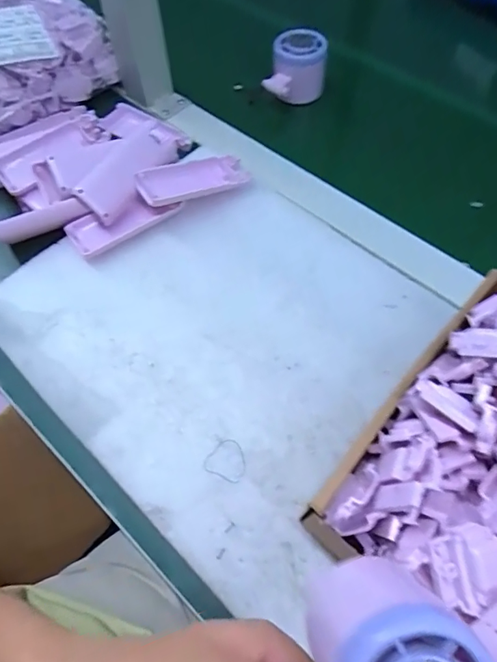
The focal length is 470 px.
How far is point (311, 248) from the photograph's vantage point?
0.408 meters

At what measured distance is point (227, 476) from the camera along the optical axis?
0.318 metres

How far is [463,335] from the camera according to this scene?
0.261 meters

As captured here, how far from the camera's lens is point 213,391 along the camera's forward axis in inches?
13.83

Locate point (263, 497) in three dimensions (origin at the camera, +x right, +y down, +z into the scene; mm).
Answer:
(10, 111, 314)

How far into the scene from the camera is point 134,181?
0.422m

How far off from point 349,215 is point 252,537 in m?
0.288

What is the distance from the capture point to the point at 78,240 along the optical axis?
1.384 feet

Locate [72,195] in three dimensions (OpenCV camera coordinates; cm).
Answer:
(-15.2, -11.7, 40.5)

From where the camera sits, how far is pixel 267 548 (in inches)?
11.75

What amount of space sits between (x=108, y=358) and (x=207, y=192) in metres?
0.177

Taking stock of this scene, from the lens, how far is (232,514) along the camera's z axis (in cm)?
30.8

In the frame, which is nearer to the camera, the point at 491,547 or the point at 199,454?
the point at 491,547

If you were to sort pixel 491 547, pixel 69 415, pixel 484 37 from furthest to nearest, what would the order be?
pixel 484 37, pixel 69 415, pixel 491 547

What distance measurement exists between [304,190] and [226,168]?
7.8 cm

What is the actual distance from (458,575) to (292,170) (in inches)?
14.26

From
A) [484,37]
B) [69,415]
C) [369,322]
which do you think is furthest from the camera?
[484,37]

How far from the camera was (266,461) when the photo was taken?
1.066ft

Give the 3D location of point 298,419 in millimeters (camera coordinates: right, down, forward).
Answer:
(36, 64, 339)

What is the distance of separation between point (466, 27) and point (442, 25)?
1.52 inches

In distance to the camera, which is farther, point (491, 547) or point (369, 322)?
point (369, 322)

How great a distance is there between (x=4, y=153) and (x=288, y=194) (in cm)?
26.9
